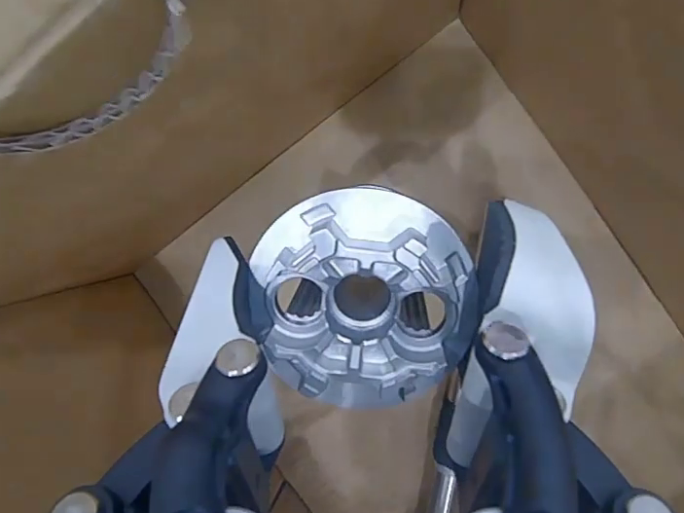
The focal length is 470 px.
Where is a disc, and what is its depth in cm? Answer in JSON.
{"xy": [359, 309], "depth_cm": 11.6}
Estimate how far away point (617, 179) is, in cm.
18.9
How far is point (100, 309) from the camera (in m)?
0.22
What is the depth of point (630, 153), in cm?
16.5
